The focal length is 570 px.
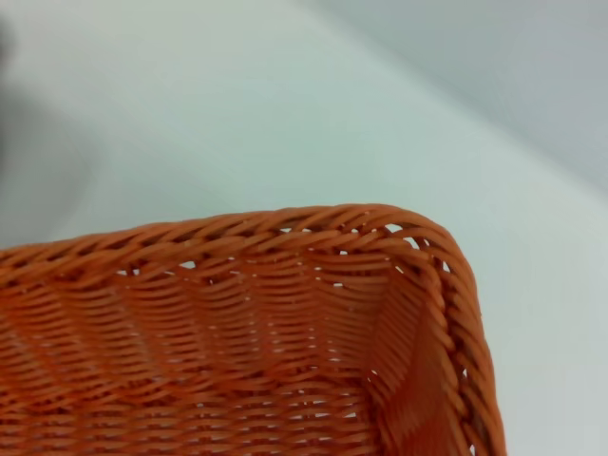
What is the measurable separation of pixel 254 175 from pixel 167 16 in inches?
7.59

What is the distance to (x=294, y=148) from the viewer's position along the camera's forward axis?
1.427 ft

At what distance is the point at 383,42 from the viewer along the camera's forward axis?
0.51 m

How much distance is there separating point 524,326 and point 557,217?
0.330 ft

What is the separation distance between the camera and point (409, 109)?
474 millimetres

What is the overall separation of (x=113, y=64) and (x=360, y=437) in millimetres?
345

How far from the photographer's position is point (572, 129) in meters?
0.45

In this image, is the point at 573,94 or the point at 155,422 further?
the point at 573,94

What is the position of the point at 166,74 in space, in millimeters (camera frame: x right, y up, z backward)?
(-116, 125, -467)

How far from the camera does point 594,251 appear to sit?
409 millimetres

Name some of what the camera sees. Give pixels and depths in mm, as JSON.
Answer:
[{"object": "orange basket", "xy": [286, 352], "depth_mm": 304}]

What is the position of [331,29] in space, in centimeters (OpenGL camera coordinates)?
(1.9, 18.1, -52.3)

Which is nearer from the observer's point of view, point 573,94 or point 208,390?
point 208,390

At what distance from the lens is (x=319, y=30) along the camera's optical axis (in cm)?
52.1

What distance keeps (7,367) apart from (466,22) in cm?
39.3

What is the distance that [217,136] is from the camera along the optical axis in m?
0.43

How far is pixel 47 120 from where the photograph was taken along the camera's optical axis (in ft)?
1.39
